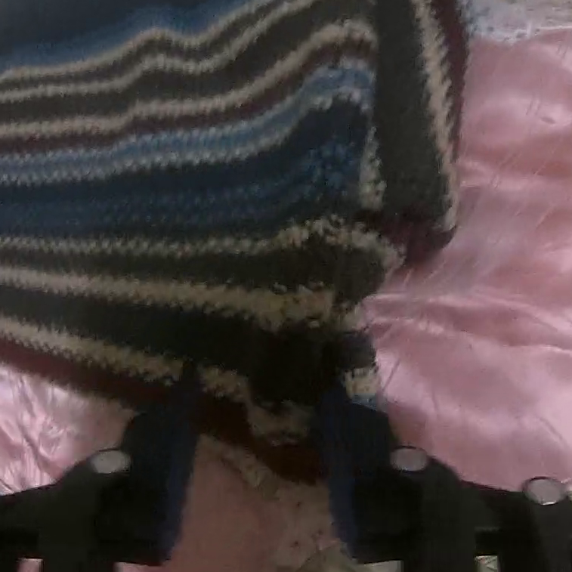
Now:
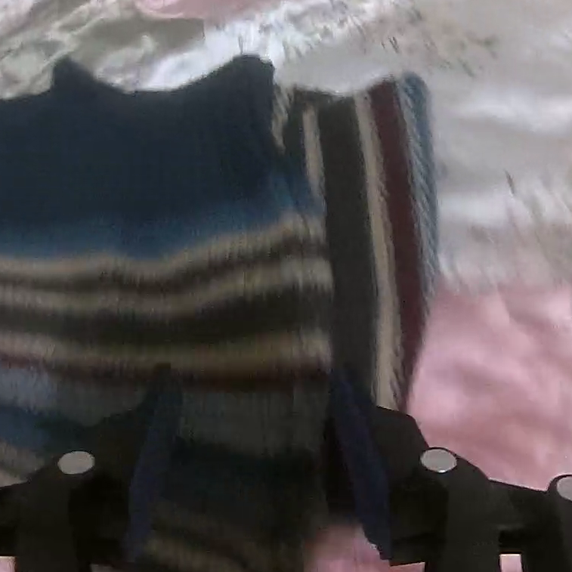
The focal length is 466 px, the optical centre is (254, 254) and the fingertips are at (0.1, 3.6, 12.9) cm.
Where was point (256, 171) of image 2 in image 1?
out of view
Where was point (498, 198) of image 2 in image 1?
out of view
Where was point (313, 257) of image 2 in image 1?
[353, 3]
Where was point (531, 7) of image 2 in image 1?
out of view
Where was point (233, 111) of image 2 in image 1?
out of view
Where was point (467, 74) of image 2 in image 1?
out of view
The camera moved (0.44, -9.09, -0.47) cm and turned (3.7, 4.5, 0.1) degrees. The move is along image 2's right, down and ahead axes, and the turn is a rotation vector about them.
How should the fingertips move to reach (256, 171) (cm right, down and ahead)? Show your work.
In image 1: out of view, so can't triangulate
Depth ≈ 19.8 cm
Right of the camera = (x − centre x) × depth ÷ focal length = (256 − 254) × 19.8 ÷ 466 = 0.1 cm
Down from the camera = (y − centre y) × depth ÷ focal length = (171 − 254) × 19.8 ÷ 466 = -3.5 cm
From the fingertips = (right, down, depth) − fingertips = (0.1, -3.5, 19.8) − (0.1, 3.6, 12.9) = (0.0, -7.1, 6.9) cm
Would closing now pinch that exact spot? no
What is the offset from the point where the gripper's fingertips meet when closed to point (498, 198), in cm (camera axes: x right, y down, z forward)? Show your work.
In image 1: out of view, so can't triangulate
Depth ≈ 17.4 cm
Right of the camera ≈ 10.2 cm
Down from the camera ≈ -2.3 cm
From the fingertips = (right, down, depth) − fingertips = (10.2, -2.3, 17.4) − (0.1, 3.6, 12.9) = (10.1, -5.9, 4.5) cm
Would closing now pinch that exact spot? no
